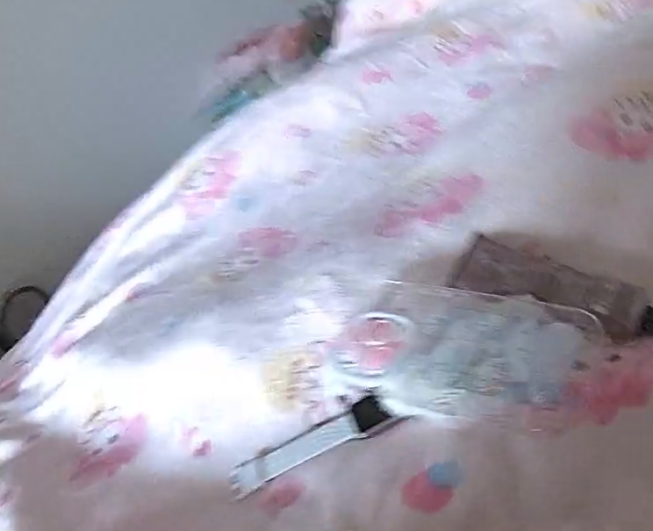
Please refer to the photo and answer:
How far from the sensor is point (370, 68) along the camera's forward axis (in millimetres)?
621

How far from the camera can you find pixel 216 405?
0.372 meters

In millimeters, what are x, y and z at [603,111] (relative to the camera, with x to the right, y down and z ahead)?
(209, -136, 384)

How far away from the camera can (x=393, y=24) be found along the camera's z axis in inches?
36.81

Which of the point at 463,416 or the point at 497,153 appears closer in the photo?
the point at 463,416

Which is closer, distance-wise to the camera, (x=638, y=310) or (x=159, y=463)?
(x=638, y=310)

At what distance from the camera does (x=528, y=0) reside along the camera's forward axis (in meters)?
0.669

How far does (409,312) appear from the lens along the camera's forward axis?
1.082 ft

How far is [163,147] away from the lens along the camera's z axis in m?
2.126

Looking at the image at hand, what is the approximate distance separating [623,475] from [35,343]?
2.307 ft

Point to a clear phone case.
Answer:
(476, 354)

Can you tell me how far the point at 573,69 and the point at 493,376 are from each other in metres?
0.336

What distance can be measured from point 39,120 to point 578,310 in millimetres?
2066

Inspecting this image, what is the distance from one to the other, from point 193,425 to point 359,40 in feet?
2.686

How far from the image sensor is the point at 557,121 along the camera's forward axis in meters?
0.403

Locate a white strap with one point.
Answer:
[319,444]

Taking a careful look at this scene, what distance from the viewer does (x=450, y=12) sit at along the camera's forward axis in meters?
0.724

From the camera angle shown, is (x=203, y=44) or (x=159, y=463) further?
(x=203, y=44)

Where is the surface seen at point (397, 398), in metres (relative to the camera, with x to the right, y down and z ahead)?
(0.040, 0.076, 0.302)
